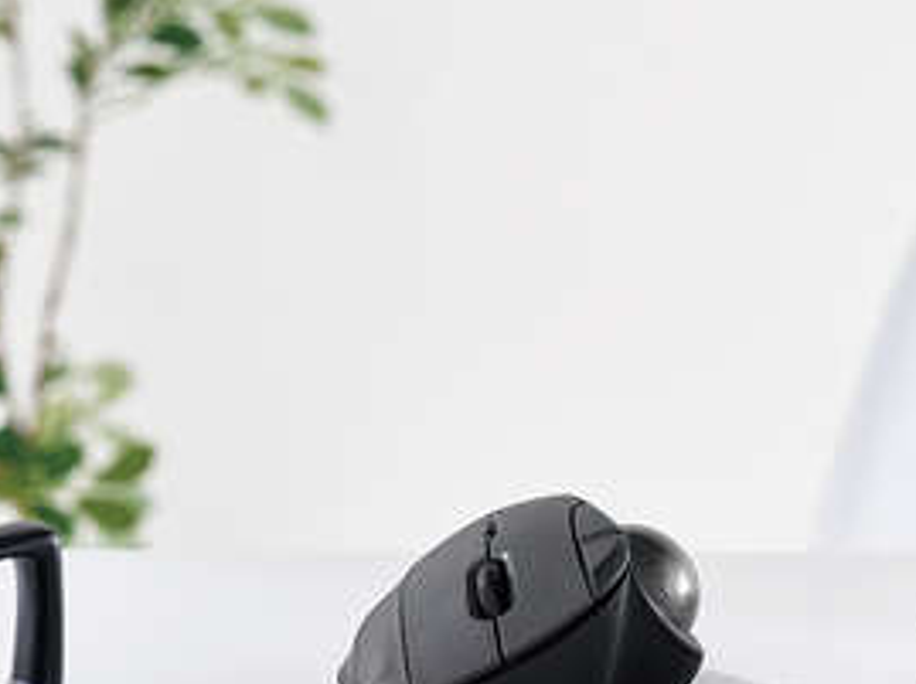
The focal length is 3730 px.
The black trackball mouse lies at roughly 920mm from the camera.
